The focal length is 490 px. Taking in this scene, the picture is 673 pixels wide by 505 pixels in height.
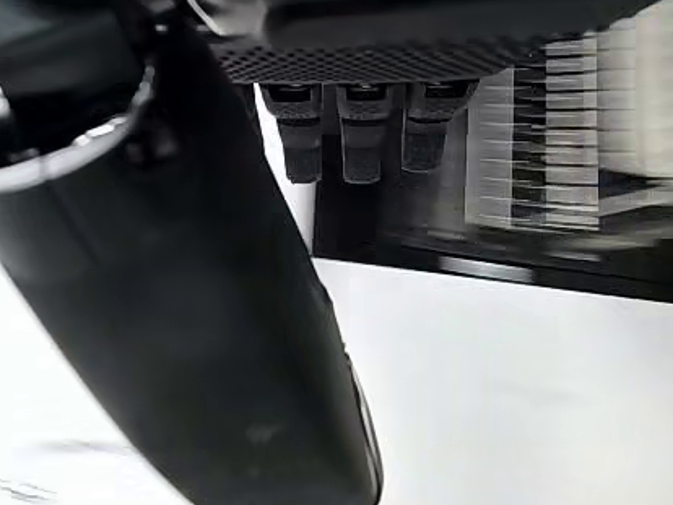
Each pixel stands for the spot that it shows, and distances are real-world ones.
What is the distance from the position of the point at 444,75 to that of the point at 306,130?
0.209 ft

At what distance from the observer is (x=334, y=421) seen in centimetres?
7.5

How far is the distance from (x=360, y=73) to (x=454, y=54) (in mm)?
16

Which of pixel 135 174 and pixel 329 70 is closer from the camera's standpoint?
pixel 135 174

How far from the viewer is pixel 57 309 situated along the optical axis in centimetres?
5.4

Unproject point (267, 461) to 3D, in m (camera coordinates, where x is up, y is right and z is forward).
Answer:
(-0.030, -0.010, 0.073)

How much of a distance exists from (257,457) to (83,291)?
0.116ft

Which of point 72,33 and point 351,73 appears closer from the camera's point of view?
point 72,33

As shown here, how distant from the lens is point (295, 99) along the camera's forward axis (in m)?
0.116

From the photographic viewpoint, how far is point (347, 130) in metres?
0.147

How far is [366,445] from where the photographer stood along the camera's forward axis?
0.088m

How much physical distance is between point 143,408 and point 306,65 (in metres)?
0.052

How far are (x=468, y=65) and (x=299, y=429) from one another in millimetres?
61

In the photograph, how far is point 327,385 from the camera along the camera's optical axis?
0.072 m

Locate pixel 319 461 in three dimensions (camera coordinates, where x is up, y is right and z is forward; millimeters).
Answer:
(-32, -3, 77)

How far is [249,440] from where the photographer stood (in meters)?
0.070

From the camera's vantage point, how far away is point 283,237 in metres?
0.063

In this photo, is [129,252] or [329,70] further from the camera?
[329,70]

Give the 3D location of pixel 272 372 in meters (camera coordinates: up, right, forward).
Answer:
(-0.015, -0.008, 0.065)

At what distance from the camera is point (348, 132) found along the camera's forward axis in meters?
0.148
